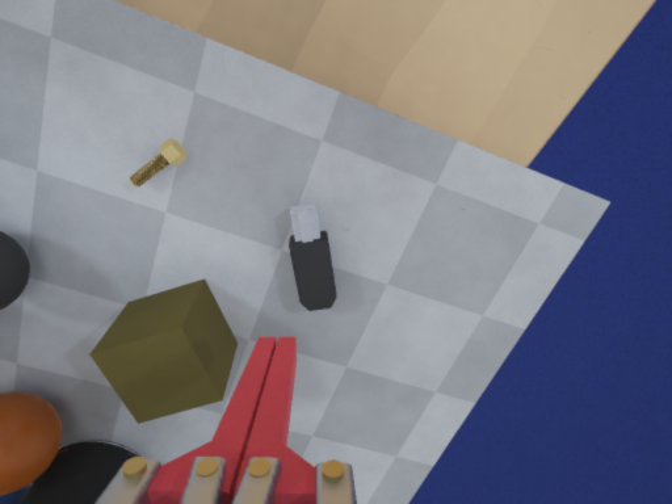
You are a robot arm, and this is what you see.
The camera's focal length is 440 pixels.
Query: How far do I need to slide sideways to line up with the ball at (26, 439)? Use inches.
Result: Left 5.2 inches
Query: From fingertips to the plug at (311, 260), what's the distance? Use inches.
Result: About 2.5 inches
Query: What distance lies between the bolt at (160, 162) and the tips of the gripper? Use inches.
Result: About 3.9 inches
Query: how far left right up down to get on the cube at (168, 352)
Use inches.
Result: Left 2.1 inches; down 0.9 inches
